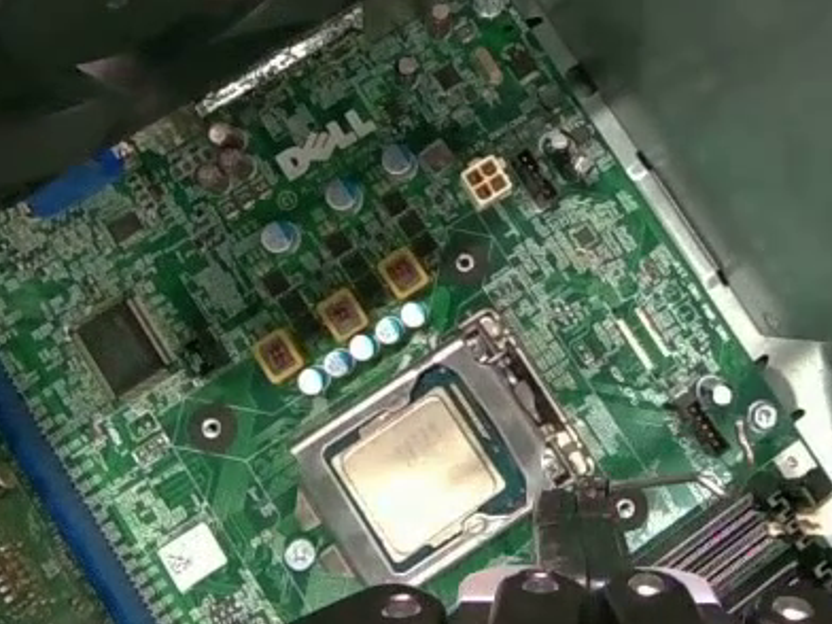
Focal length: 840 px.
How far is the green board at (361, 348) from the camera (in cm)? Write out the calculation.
Real size ≈ 15.9 cm
Opposite edges: (85, 498), (639, 198)
Apparent size = √((639 - 85)² + (498 - 198)²) = 630 px
Depth = focal length · real size / apparent size = 840 · 15.9 / 630 = 21.2 cm
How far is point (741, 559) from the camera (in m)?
0.213
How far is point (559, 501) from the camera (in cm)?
14.8
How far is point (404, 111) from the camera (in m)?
0.224
